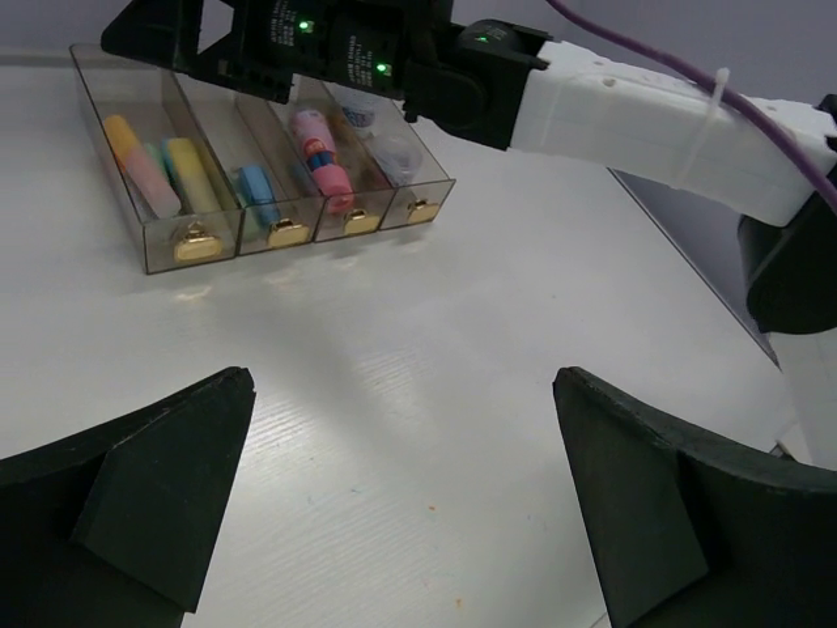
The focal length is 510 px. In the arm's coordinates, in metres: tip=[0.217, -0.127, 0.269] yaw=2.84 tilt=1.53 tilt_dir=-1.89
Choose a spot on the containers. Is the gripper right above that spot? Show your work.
Containers: at (131, 196)
Spot straight below the gripper: (272, 561)
Gap right in the picture ≈ -0.167 m
Gap up in the picture ≈ 0.265 m
Picture right, in the arm's axes = (cos(yaw), sin(yaw)) = (cos(2.84), sin(2.84)) = (-0.955, 0.297)
Picture up, in the arm's axes = (-sin(yaw), cos(yaw)) = (-0.297, -0.955)
Move = gap right × picture right + gap up × picture up = -0.167 × (-0.955, 0.297) + 0.265 × (-0.297, -0.955) = (0.081, -0.303) m
Goal = tip + move = (0.217, -0.127) + (0.081, -0.303) = (0.298, -0.430) m
Distance to move = √(0.081² + (-0.303)²) = 0.314 m
Lined up (within 0.02 m)? 0.314 ≥ 0.02, so no
